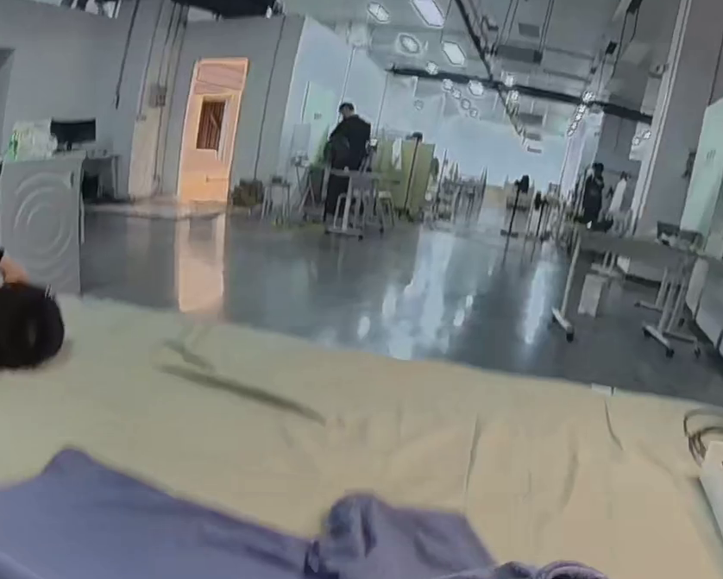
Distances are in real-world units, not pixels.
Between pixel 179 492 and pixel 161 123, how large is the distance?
321.11 inches

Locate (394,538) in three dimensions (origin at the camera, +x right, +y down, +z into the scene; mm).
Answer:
(24, 268, 494)

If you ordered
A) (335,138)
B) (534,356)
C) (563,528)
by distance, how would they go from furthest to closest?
(335,138), (534,356), (563,528)

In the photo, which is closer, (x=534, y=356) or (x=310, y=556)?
(x=310, y=556)

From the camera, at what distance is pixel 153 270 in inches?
153.56

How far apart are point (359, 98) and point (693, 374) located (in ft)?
21.07

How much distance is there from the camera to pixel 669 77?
15.956ft

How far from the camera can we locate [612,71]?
6224 mm

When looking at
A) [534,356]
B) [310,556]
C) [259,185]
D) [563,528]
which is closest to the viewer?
[310,556]

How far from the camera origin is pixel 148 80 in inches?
277.59

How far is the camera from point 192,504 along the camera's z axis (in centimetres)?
56.2

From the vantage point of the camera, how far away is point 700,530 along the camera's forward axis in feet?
1.66

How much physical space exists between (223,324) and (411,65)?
285.93 inches

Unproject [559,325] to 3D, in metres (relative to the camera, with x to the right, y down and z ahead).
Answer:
(1.364, 0.235, 3.217)

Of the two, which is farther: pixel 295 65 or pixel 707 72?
pixel 295 65

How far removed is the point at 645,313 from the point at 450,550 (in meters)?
4.23

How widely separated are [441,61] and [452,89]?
0.59 metres

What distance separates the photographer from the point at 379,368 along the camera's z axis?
1008 mm

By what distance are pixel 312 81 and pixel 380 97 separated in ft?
3.53

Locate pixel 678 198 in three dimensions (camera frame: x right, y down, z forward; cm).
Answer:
(360.4, -122.8, 492.5)

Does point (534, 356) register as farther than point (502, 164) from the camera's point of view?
No

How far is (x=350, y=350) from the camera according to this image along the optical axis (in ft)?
3.58

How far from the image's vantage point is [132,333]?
1104 millimetres
